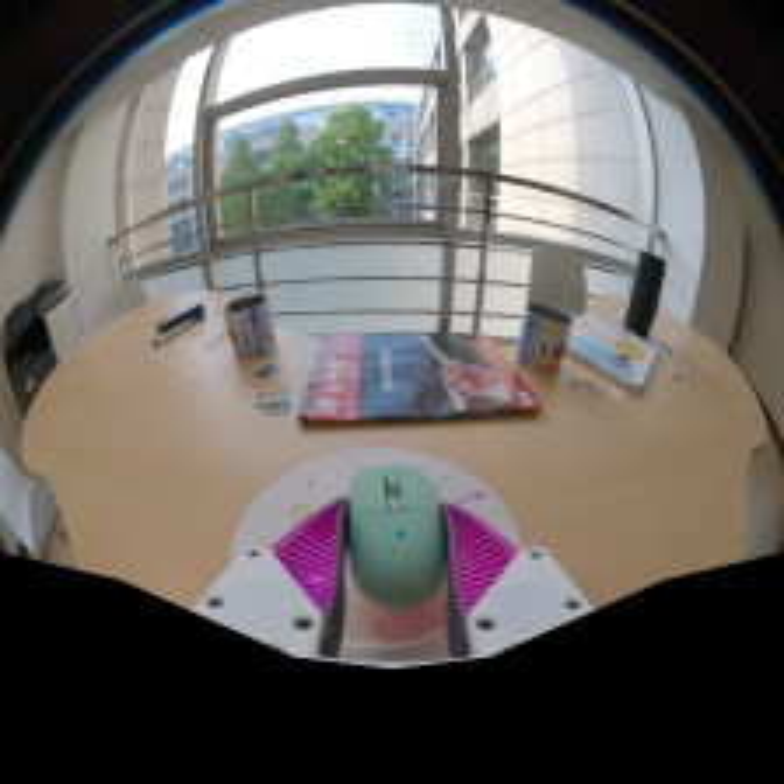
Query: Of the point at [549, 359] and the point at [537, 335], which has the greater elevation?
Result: The point at [537, 335]
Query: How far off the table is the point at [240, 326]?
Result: 64 mm
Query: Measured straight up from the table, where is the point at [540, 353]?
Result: 39 mm
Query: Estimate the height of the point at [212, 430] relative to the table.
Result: 0 mm
